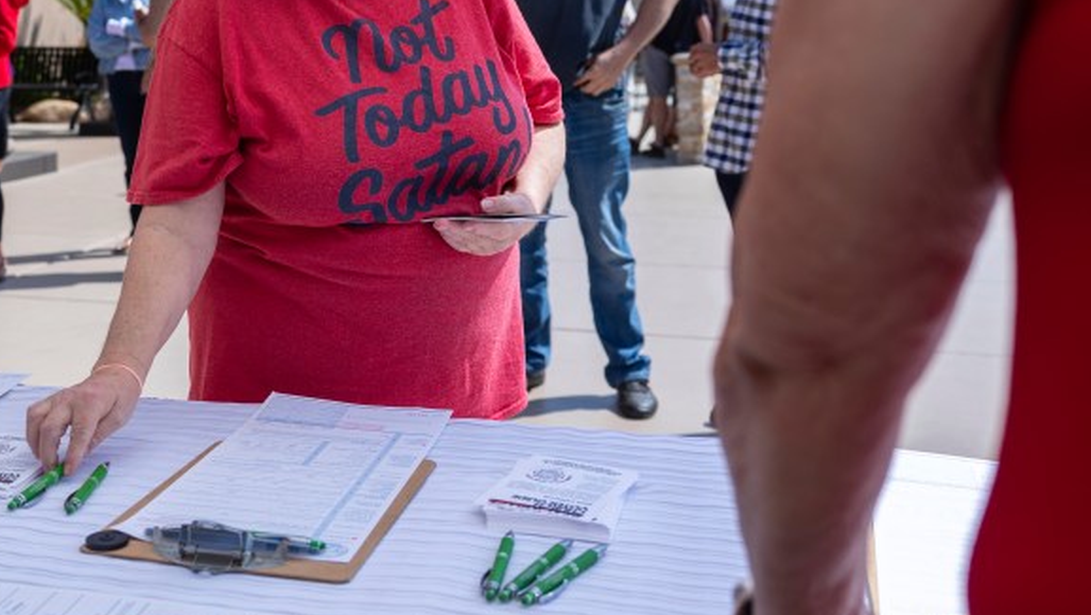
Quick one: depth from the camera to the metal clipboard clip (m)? 1.51 m
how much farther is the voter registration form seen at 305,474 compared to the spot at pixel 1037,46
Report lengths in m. 0.72 m
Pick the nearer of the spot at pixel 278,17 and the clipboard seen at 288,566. the clipboard seen at 288,566
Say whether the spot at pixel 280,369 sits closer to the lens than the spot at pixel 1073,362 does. no
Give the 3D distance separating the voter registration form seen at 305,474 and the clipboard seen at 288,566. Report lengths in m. 0.17 m
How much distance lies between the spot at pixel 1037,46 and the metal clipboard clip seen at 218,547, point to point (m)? 0.82 m
